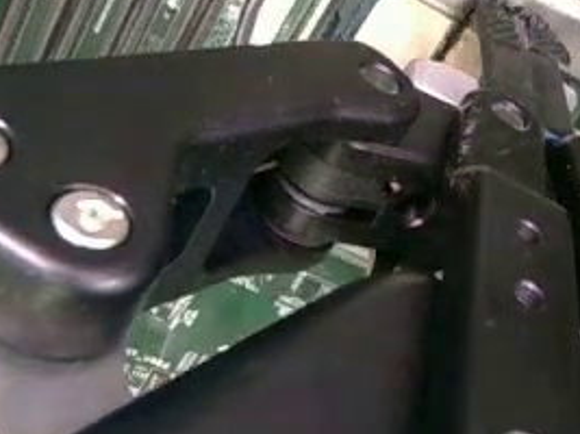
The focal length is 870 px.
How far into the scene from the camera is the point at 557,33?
147mm

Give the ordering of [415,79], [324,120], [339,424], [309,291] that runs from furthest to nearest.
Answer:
[309,291], [415,79], [324,120], [339,424]

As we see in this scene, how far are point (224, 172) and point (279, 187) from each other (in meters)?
0.015

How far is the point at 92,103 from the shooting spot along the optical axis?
0.278 feet

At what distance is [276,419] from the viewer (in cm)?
6.8

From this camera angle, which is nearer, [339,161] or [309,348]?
[309,348]

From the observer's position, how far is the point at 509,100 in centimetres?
12.2

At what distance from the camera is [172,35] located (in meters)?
0.163

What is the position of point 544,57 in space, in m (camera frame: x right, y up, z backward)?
(0.043, 0.027, -0.142)

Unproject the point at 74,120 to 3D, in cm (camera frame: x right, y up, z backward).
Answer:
(-1.9, 0.9, -8.2)

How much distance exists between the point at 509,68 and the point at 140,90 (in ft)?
0.221

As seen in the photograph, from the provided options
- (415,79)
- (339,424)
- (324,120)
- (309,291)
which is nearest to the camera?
(339,424)

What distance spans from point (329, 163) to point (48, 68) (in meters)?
0.035

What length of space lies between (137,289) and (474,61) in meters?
0.090

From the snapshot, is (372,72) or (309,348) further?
(372,72)

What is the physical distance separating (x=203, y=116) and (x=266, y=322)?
124 mm

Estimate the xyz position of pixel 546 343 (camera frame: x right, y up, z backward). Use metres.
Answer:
(0.023, -0.011, -0.076)

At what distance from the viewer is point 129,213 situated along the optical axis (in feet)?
0.248

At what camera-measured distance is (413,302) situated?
0.275ft

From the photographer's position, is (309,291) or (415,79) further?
(309,291)

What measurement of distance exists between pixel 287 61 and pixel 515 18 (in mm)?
57

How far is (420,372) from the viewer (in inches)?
3.00

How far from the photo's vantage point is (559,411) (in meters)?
0.070
